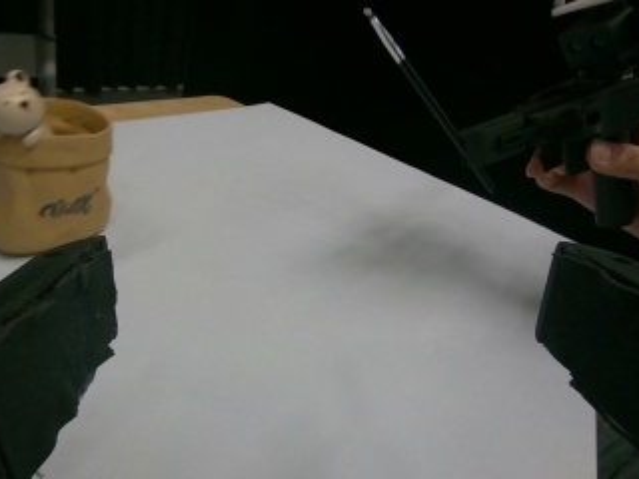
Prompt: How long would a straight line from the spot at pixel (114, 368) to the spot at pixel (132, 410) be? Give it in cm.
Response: My estimate is 2.6 centimeters.

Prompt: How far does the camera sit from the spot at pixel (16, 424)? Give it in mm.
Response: Approximately 57 millimeters.

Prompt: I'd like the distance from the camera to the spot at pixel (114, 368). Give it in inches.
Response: Its depth is about 8.2 inches.

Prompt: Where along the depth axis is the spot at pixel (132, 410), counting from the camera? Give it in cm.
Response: Roughly 19.3 centimeters from the viewpoint.

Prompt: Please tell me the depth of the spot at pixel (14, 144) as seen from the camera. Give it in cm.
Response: Close to 21.7 centimeters.

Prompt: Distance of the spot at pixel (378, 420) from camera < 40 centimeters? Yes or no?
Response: yes

